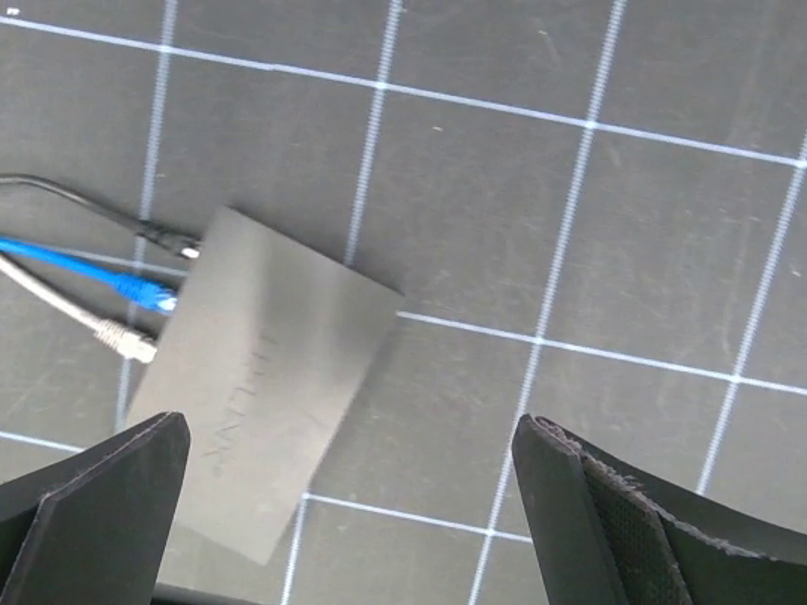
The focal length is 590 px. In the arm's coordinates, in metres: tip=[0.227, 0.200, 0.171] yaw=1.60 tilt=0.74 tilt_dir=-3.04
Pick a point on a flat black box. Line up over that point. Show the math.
Flat black box: at (274, 375)
Spot straight below the gripper: (372, 358)
Offset right in the image ≈ -0.048 m
Offset up in the image ≈ -0.009 m
Image right, in the arm's axes = (cos(yaw), sin(yaw)) = (cos(1.60), sin(1.60)) = (-0.029, 1.000)
Image up, in the arm's axes = (-sin(yaw), cos(yaw)) = (-1.000, -0.029)
Move = offset right × image right + offset up × image up = -0.048 × (-0.029, 1.000) + (-0.009) × (-1.000, -0.029) = (0.010, -0.048) m
New position = tip + move = (0.227, 0.200) + (0.010, -0.048) = (0.237, 0.152) m
Length of the move = √(0.010² + (-0.048)²) = 0.049 m
Lined up before the move (within 0.02 m)? 0.049 ≥ 0.02, so no
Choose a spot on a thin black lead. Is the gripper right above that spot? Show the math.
Thin black lead: at (169, 237)
Spot straight below the gripper: (372, 358)
Offset right in the image ≈ -0.106 m
Offset up in the image ≈ 0.059 m
Image right, in the arm's axes = (cos(yaw), sin(yaw)) = (cos(1.60), sin(1.60)) = (-0.029, 1.000)
Image up, in the arm's axes = (-sin(yaw), cos(yaw)) = (-1.000, -0.029)
Move = offset right × image right + offset up × image up = -0.106 × (-0.029, 1.000) + 0.059 × (-1.000, -0.029) = (-0.056, -0.108) m
New position = tip + move = (0.227, 0.200) + (-0.056, -0.108) = (0.171, 0.092) m
Length of the move = √((-0.056)² + (-0.108)²) = 0.122 m
Lined up (within 0.02 m)? 0.122 ≥ 0.02, so no
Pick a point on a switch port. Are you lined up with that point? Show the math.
Switch port: at (169, 307)
Spot straight below the gripper: (372, 358)
Offset right in the image ≈ -0.102 m
Offset up in the image ≈ 0.023 m
Image right, in the arm's axes = (cos(yaw), sin(yaw)) = (cos(1.60), sin(1.60)) = (-0.029, 1.000)
Image up, in the arm's axes = (-sin(yaw), cos(yaw)) = (-1.000, -0.029)
Move = offset right × image right + offset up × image up = -0.102 × (-0.029, 1.000) + 0.023 × (-1.000, -0.029) = (-0.020, -0.103) m
New position = tip + move = (0.227, 0.200) + (-0.020, -0.103) = (0.207, 0.097) m
Length of the move = √((-0.020)² + (-0.103)²) = 0.105 m
Lined up (within 0.02 m)? 0.105 ≥ 0.02, so no
